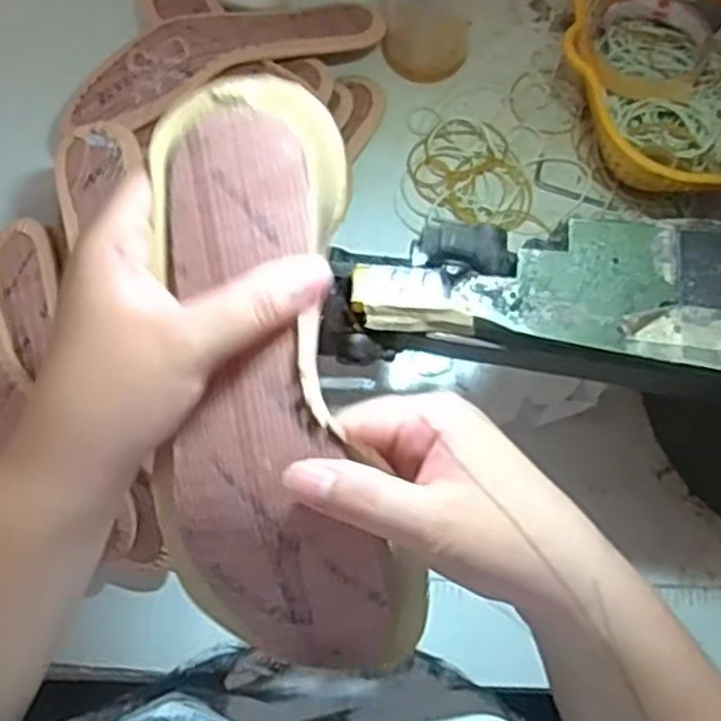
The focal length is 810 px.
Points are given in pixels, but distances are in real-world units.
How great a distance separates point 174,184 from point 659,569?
1.346 ft

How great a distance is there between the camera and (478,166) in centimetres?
59.1

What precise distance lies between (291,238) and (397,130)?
32.4 cm

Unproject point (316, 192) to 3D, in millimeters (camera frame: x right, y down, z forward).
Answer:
(-17, -64, 307)

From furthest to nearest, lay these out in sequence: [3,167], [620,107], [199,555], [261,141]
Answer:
[3,167], [620,107], [199,555], [261,141]

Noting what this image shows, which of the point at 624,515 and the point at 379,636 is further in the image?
the point at 624,515

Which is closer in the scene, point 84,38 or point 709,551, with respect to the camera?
point 709,551

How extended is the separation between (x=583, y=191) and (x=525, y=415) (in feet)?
0.569

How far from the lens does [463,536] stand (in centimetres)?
30.7

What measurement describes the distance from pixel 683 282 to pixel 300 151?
0.199 metres

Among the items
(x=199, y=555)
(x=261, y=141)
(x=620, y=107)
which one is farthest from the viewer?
(x=620, y=107)

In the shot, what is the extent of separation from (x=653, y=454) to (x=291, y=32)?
1.278ft

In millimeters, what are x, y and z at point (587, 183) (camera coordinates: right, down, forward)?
(167, -131, 593)

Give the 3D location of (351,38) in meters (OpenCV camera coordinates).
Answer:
(-0.006, -0.235, 0.582)

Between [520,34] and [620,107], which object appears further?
[520,34]

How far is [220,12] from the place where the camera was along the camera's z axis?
0.585m

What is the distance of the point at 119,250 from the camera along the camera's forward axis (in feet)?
0.978

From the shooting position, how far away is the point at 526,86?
23.84 inches

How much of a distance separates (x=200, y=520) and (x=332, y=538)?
53 millimetres

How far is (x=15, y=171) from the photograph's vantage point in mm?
598

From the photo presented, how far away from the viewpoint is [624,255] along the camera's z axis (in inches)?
15.29

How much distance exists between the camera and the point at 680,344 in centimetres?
38.0

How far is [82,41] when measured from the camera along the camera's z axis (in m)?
0.606
